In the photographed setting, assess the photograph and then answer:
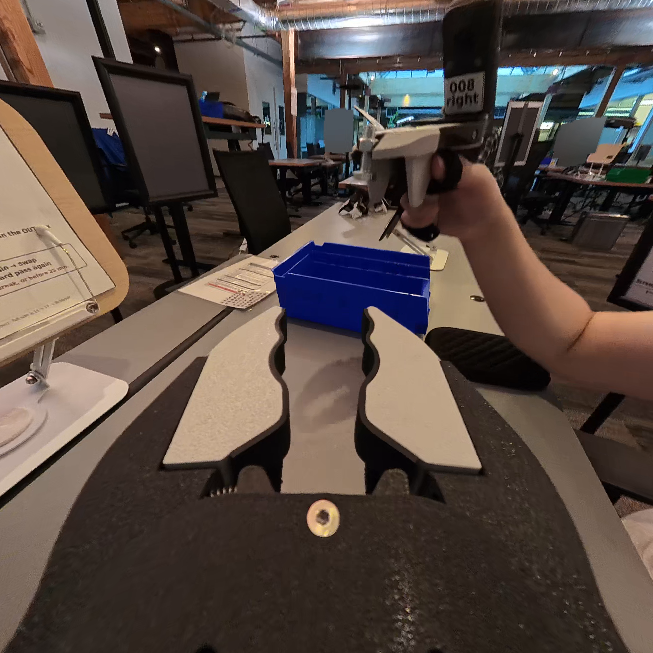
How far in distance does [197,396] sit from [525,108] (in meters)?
2.20

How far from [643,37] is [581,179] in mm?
2911

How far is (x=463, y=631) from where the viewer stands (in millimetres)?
38

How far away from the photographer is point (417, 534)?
0.05 metres

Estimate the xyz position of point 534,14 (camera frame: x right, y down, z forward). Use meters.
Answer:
(3.101, -4.647, 4.085)

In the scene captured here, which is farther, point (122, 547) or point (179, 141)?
point (179, 141)

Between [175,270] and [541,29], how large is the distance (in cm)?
640.6

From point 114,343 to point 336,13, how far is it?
20.422ft

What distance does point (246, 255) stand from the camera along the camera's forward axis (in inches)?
33.71

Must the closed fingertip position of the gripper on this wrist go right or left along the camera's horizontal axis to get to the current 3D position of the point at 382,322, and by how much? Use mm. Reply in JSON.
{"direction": "right", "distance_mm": 24}

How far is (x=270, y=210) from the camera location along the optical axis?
1387mm

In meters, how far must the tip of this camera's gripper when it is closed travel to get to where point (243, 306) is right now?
0.48

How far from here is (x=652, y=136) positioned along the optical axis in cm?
478.8

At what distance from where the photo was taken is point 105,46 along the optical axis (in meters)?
1.34

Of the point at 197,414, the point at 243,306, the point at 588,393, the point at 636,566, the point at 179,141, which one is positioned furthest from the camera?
the point at 588,393

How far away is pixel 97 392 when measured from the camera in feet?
1.23

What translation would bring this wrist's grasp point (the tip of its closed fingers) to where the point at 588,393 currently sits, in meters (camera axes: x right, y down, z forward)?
(1.342, 0.350, 1.258)

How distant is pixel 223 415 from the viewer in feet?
0.24

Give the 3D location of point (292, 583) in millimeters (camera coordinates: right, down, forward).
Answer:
(-5, 39, 42)

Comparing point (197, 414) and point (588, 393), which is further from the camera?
point (588, 393)

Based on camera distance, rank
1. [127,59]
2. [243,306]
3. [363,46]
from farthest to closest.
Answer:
[363,46]
[127,59]
[243,306]

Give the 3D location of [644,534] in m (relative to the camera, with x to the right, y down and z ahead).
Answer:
(0.328, 0.215, 0.283)

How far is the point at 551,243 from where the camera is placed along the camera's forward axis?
3.50 metres

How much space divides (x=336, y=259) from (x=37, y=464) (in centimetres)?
59.1

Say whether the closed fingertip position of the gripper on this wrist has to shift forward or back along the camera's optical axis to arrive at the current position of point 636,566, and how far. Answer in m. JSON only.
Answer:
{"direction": "forward", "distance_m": 0.096}

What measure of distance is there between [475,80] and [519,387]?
0.39 metres

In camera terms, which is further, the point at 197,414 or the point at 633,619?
the point at 633,619
